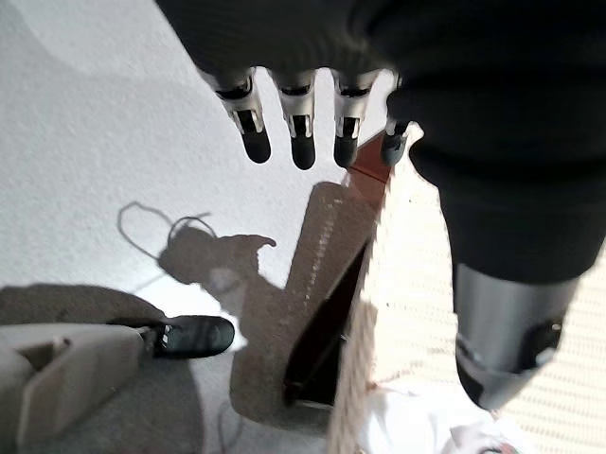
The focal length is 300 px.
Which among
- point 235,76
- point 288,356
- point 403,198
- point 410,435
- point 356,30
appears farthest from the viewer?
point 288,356

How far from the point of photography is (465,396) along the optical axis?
233mm

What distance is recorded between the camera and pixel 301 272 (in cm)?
54.6

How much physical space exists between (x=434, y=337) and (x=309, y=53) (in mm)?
239

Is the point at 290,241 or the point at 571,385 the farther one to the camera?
the point at 290,241

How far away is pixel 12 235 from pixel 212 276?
271 millimetres

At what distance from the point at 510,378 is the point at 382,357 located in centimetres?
16.4

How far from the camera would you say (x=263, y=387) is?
1.624 feet

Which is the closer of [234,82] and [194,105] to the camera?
[234,82]

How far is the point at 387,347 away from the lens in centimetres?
24.1

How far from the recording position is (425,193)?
27.1 cm

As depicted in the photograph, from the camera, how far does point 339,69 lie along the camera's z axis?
0.08m

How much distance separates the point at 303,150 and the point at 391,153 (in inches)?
2.06

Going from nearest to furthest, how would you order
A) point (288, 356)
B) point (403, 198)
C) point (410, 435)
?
1. point (410, 435)
2. point (403, 198)
3. point (288, 356)

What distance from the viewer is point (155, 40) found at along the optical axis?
1.698 feet

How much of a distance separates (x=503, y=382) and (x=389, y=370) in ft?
0.53

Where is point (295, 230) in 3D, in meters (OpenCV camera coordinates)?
(-0.025, -0.026, 0.554)

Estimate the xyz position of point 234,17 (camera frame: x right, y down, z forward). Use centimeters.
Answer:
(-1.7, -5.1, 6.7)

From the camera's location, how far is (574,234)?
0.06 m

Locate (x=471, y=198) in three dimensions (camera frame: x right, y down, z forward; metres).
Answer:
(0.033, -0.009, 0.060)

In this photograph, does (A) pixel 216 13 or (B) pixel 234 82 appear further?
(B) pixel 234 82

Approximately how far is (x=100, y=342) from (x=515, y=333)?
0.29 m

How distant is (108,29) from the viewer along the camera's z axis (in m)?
0.49
